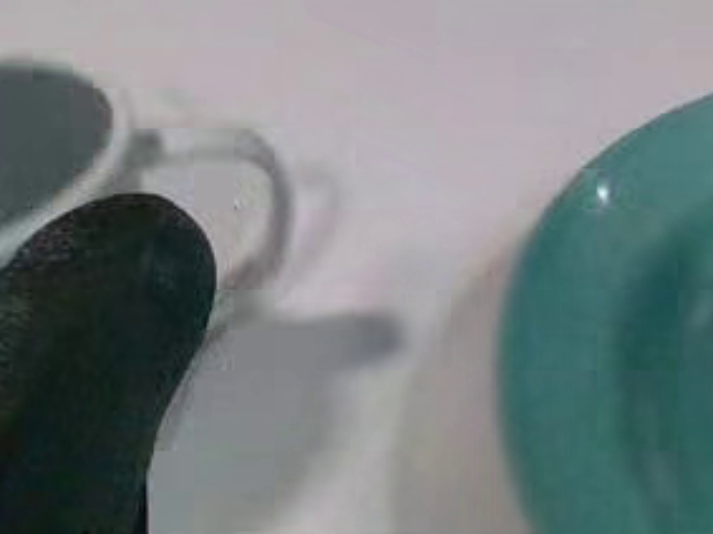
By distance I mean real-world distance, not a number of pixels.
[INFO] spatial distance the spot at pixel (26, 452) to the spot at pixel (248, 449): 18.6 centimeters
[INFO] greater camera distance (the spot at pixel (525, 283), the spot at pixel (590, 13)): the spot at pixel (590, 13)
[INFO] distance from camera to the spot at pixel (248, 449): 25.3 centimeters
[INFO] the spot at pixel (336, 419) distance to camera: 25.7 centimeters
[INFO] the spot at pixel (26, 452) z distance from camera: 7.0 centimeters
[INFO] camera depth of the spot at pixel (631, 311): 25.1 centimeters
